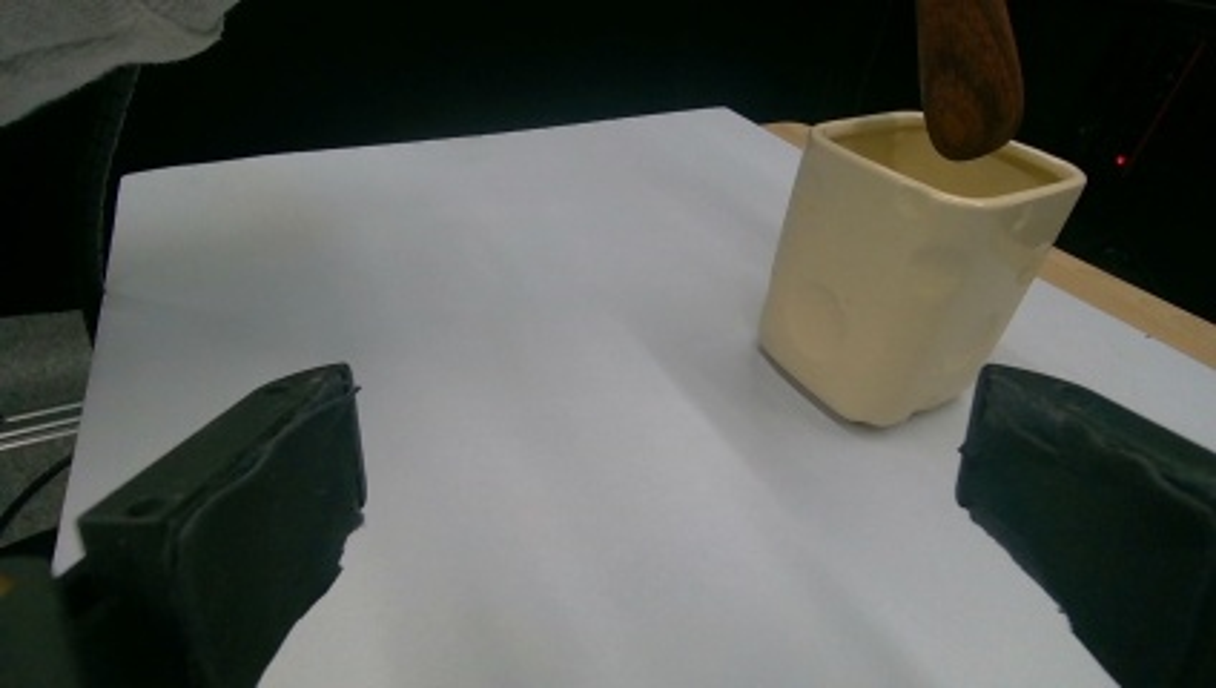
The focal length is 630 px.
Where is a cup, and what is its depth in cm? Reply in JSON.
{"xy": [919, 233], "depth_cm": 21.1}
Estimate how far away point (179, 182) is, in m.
0.409
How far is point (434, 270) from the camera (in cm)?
35.0
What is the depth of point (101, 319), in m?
0.299
